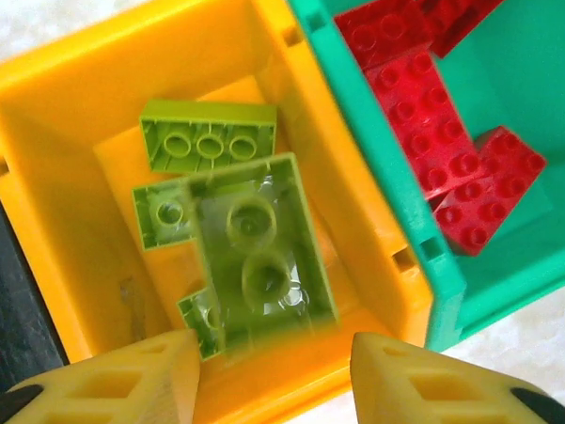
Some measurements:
Input: Calculate the distance from the orange bin at pixel (34,108) to the point at (455,413).
A. 230 millimetres
B. 114 millimetres
C. 327 millimetres
D. 162 millimetres
Output: D
Input: quick q: the point at (519,421) farther from cam than the point at (60,266)?
A. No
B. Yes
Output: A
Input: Of the orange bin at pixel (34,108) and the point at (21,15), which has the smaller depth?
A. the orange bin at pixel (34,108)
B. the point at (21,15)
Output: A
Input: Find the distance between the point at (384,90) and the camera.
A. 165 millimetres
B. 83 millimetres
C. 42 millimetres
D. 21 millimetres
Output: A
Input: Camera-to-point at (455,413) range?
A. 38 millimetres
B. 139 millimetres
C. 90 millimetres
D. 59 millimetres
Output: D
Input: Along the viewing direction, how far away is the point at (456,2)?
A. 113 millimetres
B. 73 millimetres
C. 47 millimetres
D. 175 millimetres
Output: D
Input: What depth does the camera see the point at (264,119) at?
A. 361 millimetres
B. 760 millimetres
C. 81 millimetres
D. 171 millimetres
Output: D
Input: Tell me how far it is between the point at (519,421) and the point at (456,2).
A. 356 millimetres
B. 182 millimetres
Output: B
